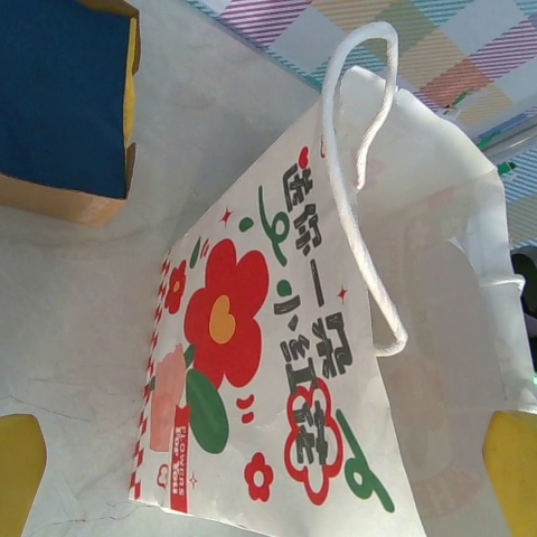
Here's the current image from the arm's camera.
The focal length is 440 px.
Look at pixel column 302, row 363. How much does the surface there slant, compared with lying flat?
85°.
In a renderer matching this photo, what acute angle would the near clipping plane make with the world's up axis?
45°.
